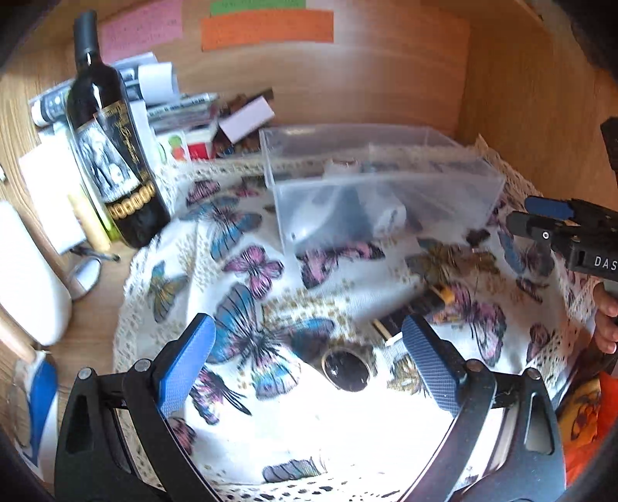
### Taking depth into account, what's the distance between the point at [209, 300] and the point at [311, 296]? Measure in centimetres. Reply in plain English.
The estimated distance from the point at [311, 296] to the point at [209, 300] is 8.1 centimetres.

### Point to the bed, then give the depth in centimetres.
This photo doesn't show any bed.

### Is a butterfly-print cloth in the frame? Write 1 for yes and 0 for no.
1

